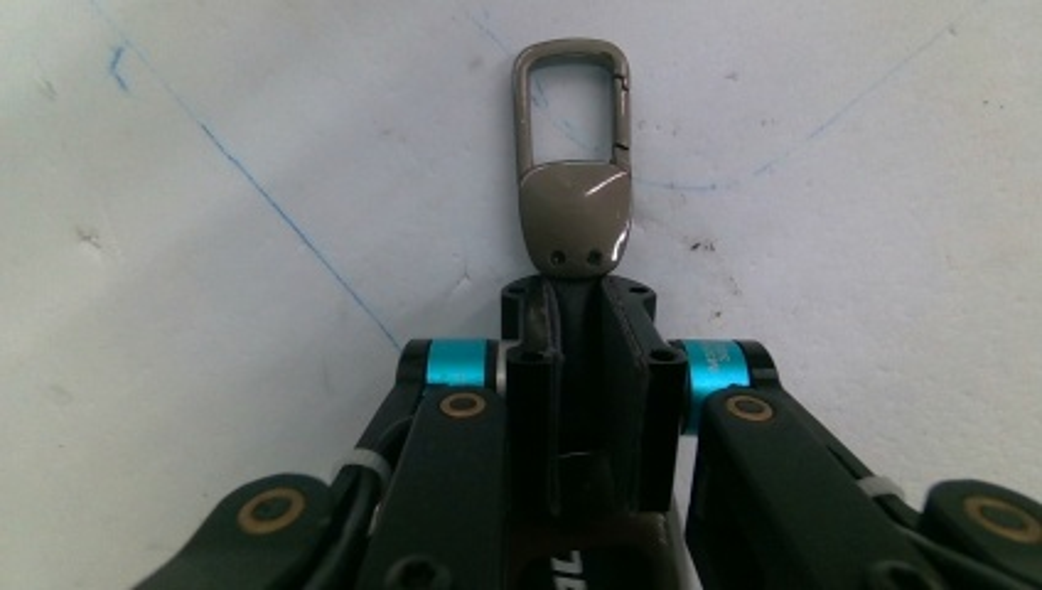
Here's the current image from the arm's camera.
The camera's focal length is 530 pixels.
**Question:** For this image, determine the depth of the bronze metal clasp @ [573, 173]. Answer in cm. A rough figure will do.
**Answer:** In this image, the depth of the bronze metal clasp @ [573, 173] is roughly 8 centimeters.

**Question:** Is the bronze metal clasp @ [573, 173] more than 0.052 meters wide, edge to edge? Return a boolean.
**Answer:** false

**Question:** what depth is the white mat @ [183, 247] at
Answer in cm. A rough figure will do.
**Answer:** Measured from the camera, the white mat @ [183, 247] is 10 centimeters away.

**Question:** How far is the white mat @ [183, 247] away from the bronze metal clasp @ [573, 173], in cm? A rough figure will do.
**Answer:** From the white mat @ [183, 247] to the bronze metal clasp @ [573, 173] it is 8 centimeters.

